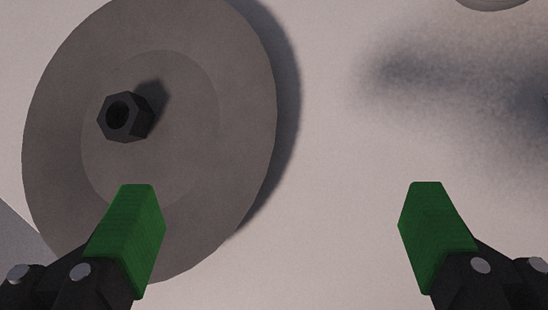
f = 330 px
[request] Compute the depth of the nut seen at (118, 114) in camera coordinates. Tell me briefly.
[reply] Roughly 9.7 in from the viewpoint.
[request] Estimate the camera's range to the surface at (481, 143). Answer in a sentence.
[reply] That's 6.8 in.
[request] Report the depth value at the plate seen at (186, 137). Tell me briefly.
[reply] About 9.1 in from the camera.
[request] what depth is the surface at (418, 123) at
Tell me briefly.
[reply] 7.2 in.
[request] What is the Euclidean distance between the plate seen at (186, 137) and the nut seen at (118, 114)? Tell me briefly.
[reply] Around 2.3 in.
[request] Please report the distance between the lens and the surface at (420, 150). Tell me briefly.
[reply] Approximately 7.1 in.
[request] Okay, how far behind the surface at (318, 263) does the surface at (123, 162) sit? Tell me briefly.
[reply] Roughly 2.1 in.
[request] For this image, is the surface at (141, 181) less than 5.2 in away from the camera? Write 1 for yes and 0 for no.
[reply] 0
